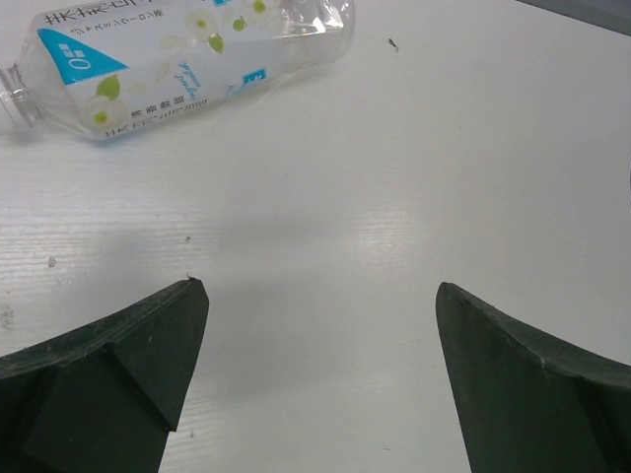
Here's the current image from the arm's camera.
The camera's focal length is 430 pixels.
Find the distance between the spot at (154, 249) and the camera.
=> Close to 26.8 cm.
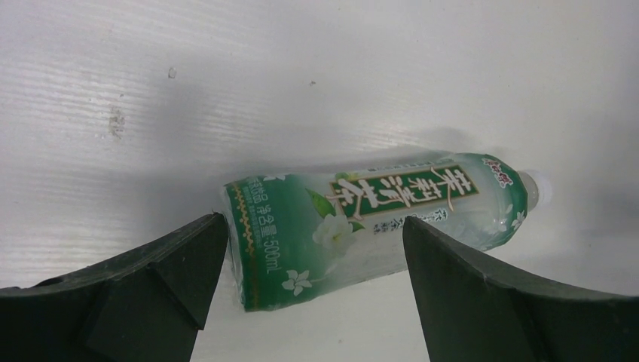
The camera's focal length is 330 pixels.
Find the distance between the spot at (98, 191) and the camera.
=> Close to 15.8 cm.
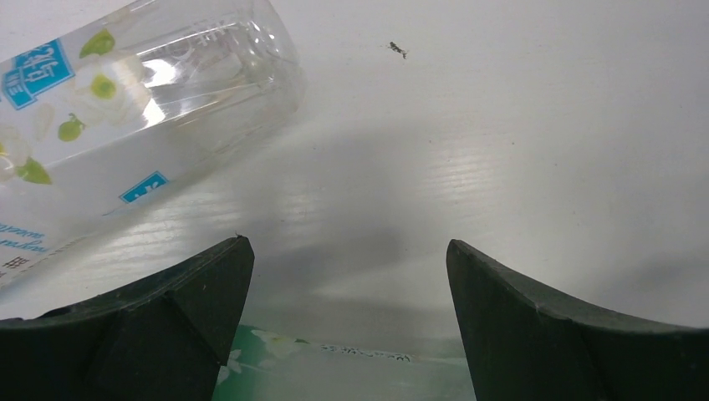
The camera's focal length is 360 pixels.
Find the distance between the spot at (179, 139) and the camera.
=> Close to 12.9 cm.
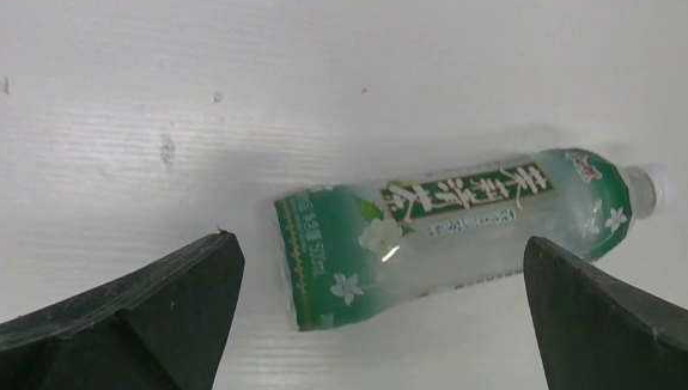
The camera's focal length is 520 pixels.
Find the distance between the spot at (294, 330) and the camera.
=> Close to 27.7 cm.
